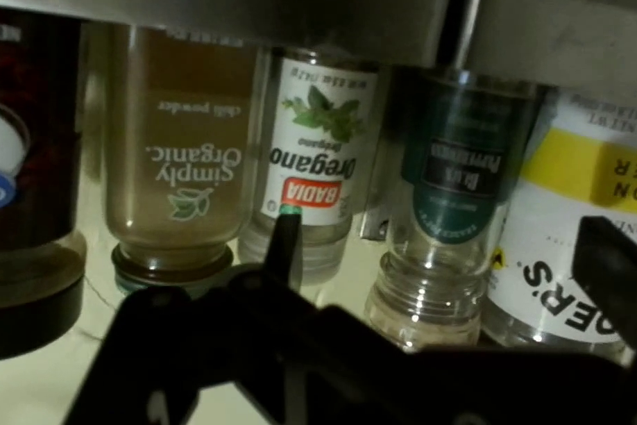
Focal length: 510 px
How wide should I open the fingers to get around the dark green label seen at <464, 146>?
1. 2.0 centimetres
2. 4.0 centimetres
2
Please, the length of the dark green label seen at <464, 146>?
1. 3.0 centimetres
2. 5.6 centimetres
2
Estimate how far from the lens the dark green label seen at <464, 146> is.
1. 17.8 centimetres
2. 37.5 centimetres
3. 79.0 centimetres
1
